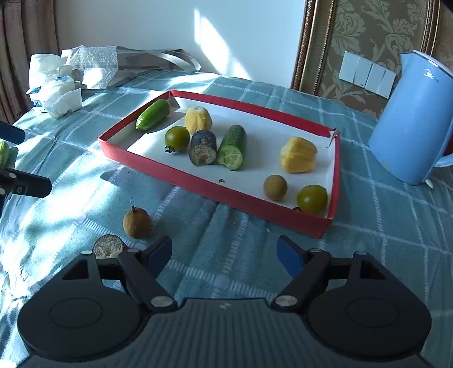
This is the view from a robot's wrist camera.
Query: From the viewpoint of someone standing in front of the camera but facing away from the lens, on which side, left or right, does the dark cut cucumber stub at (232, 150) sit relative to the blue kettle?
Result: left
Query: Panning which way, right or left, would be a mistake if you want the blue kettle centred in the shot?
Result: left
